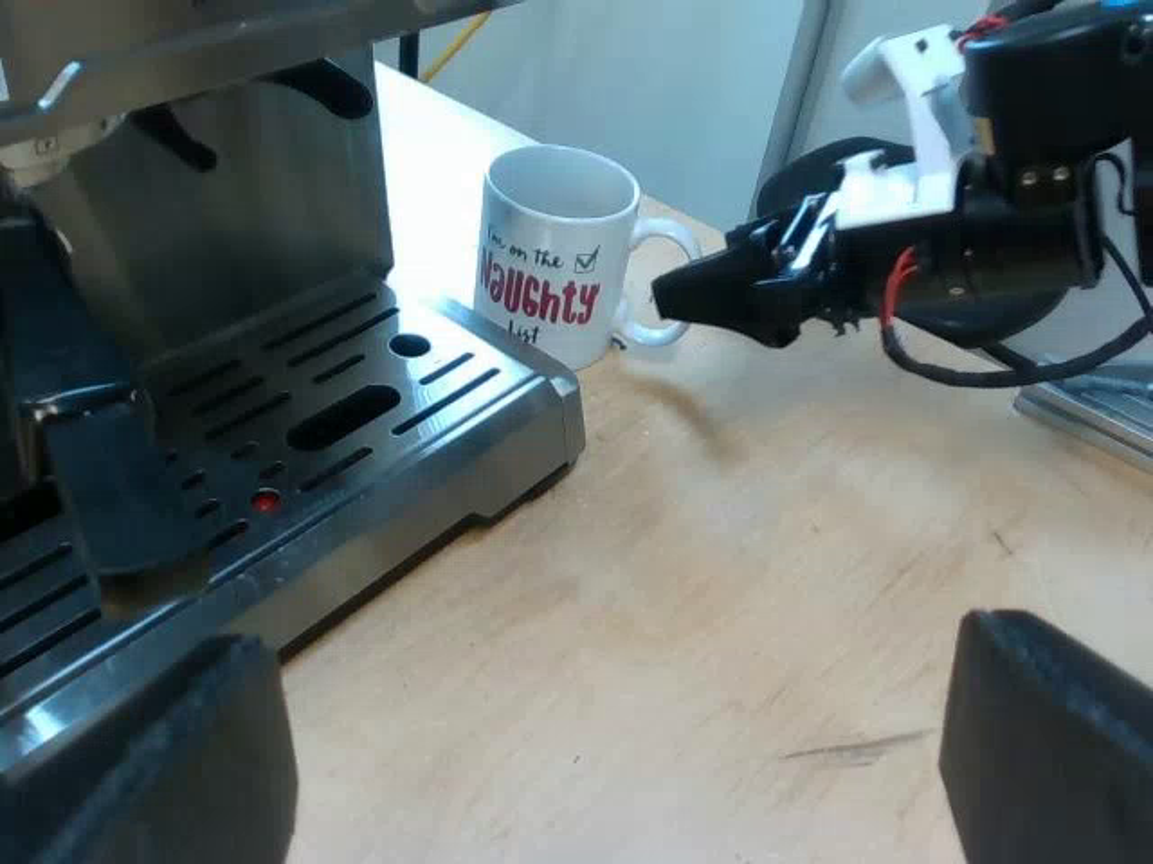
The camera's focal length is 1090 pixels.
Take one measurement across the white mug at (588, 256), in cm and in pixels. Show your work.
Real size ~ 11.5 cm
Endpoints: (579, 368), (598, 155)
Size in pixels = sqrt((598 - 579)**2 + (368 - 155)**2) = 214 px
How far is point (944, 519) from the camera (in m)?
0.550
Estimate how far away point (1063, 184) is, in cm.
42.7
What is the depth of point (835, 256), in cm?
48.2
